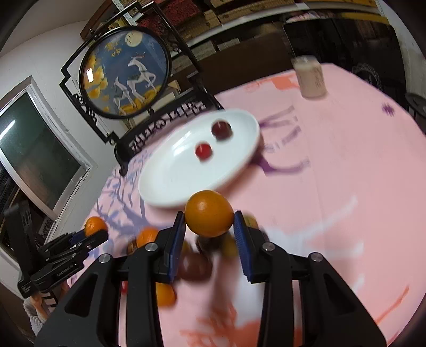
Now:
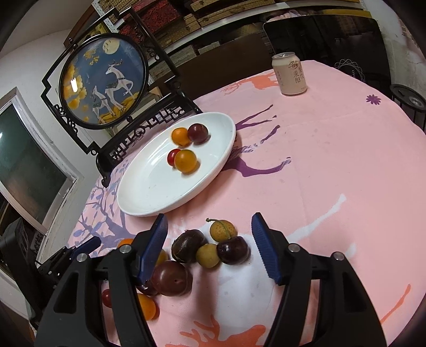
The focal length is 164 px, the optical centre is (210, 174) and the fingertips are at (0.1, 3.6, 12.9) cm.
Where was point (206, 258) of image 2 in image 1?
[229, 248]
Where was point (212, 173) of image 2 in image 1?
[235, 168]
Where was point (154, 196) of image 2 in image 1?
[176, 188]
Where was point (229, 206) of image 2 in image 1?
[251, 200]
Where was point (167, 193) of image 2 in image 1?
[189, 185]
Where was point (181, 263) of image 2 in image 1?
[204, 251]
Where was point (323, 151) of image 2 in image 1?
[339, 155]
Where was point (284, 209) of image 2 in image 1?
[302, 206]
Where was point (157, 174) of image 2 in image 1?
[179, 167]
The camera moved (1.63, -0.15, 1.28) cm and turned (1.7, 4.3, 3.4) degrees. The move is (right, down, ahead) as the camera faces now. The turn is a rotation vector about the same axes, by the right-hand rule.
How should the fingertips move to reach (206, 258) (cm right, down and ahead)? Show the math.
Match in image 1: (229, 248)
Lens distortion: too large to triangulate
Depth ≈ 14.1 cm
Right of the camera ≈ -0.4 cm
Down from the camera ≈ 8.0 cm
Offset = (right, down, depth) - fingertips = (-0.4, 8.0, 14.1) - (0.1, 3.6, 12.9) = (-0.5, 4.4, 1.2) cm
Would closing now pinch that exact spot? no
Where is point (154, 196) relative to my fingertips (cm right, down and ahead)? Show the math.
Match in image 1: (176, 188)
Lens distortion: too large to triangulate
Depth ≈ 26.9 cm
Right of the camera ≈ -9.7 cm
Down from the camera ≈ 3.9 cm
Offset = (right, down, depth) - fingertips = (-9.7, 3.9, 26.9) - (0.1, 3.6, 12.9) = (-9.8, 0.3, 14.0) cm
Would closing now pinch that exact spot? no
